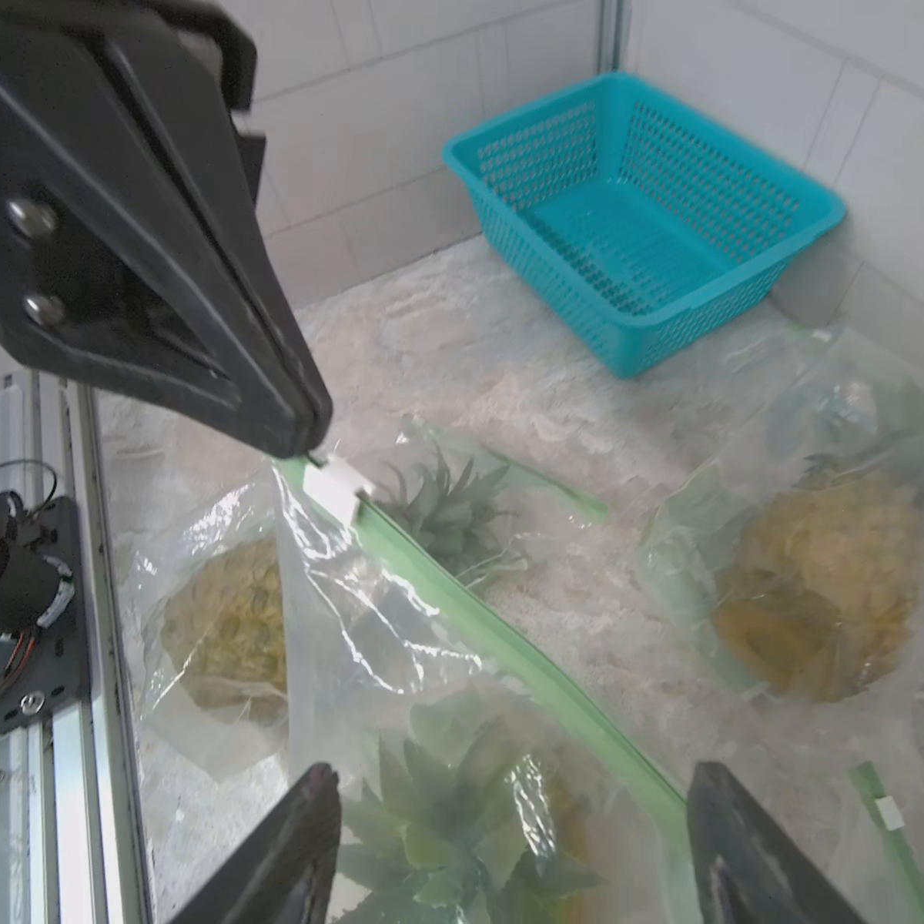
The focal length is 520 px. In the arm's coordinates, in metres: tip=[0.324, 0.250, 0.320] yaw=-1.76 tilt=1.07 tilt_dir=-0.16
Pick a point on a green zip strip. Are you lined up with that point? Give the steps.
Green zip strip: pixel (383, 537)
Where the gripper would land if lowered vertically: (534, 852)
Offset right in the image ≈ -0.033 m
Offset up in the image ≈ 0.051 m
Image right, in the arm's axes = (cos(yaw), sin(yaw)) = (cos(-1.76), sin(-1.76)) = (-0.188, -0.982)
Image up, in the arm's axes = (-sin(yaw), cos(yaw)) = (0.982, -0.188)
Move = offset right · image right + offset up · image up = -0.033 · (-0.188, -0.982) + 0.051 · (0.982, -0.188) = (0.056, 0.023) m
New position = tip + move = (0.324, 0.250) + (0.056, 0.023) = (0.380, 0.273) m
Distance to move = √(0.056² + 0.023²) = 0.061 m
Lined up (within 0.02 m)? 0.061 ≥ 0.02, so no
